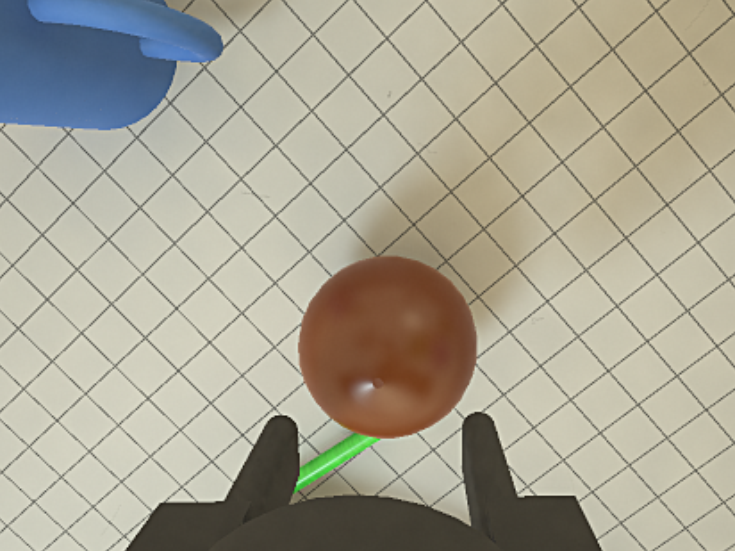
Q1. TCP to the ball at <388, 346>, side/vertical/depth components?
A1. 0.1 inches right, 1.1 inches up, 0.3 inches forward.

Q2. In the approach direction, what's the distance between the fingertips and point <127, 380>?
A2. Approx. 3.2 inches.

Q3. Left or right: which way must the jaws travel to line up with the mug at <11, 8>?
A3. Left.

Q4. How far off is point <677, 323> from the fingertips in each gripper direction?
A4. 4.9 inches right, 0.7 inches up, 2.6 inches forward.

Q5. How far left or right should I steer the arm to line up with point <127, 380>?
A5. 4.8 inches left.

